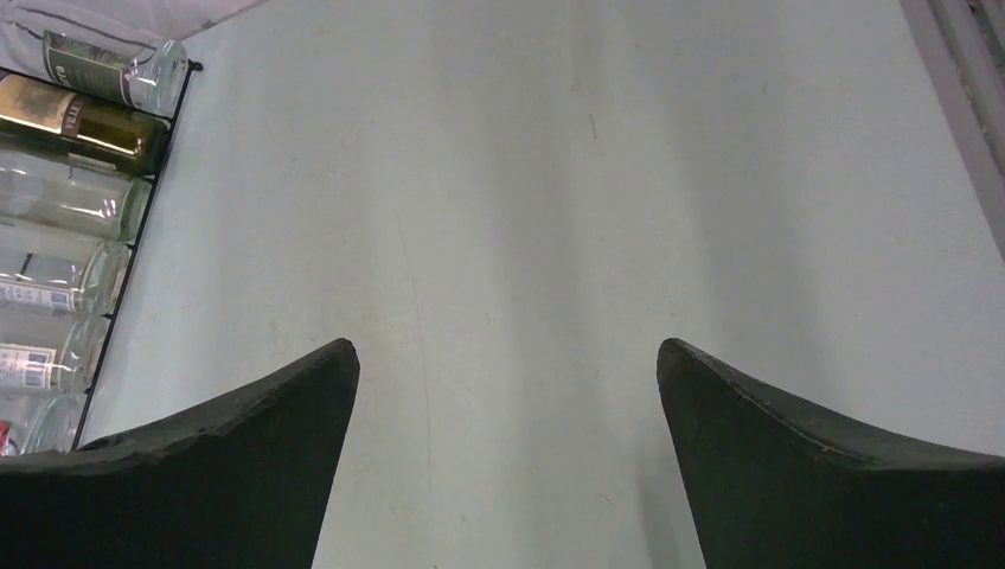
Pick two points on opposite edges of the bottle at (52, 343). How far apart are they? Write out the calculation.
True size: about 7.8 cm
Edge pixels: (50, 390), (54, 316)
Size in the image = sqrt((54 - 50)^2 + (390 - 316)^2) = 74 px
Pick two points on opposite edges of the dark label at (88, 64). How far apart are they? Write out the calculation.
True size: about 5.1 cm
Edge pixels: (81, 90), (94, 47)
Size in the image = sqrt((94 - 81)^2 + (90 - 47)^2) = 45 px
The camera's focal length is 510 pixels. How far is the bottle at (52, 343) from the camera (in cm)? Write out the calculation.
Depth = focal length * true size / size in the image = 510 * 7.8 / 74 = 53.8 cm
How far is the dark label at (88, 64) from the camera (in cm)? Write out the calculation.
Depth = focal length * true size / size in the image = 510 * 5.1 / 45 = 57.8 cm
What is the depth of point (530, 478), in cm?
40.3
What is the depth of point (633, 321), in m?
0.402
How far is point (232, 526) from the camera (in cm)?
8.4
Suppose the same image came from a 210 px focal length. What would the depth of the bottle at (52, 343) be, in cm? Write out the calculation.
Depth = focal length * true size / size in the image = 210 * 7.8 / 74 = 22.1 cm
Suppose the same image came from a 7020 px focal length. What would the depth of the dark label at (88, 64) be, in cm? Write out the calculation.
Depth = focal length * true size / size in the image = 7020 * 5.1 / 45 = 795.6 cm
